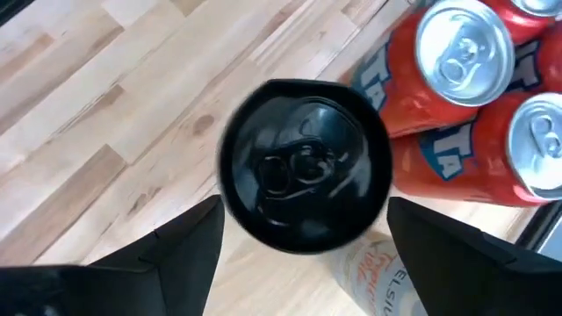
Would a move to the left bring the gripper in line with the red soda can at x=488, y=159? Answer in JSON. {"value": false}
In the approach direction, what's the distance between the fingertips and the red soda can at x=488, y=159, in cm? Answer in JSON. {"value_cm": 4.2}
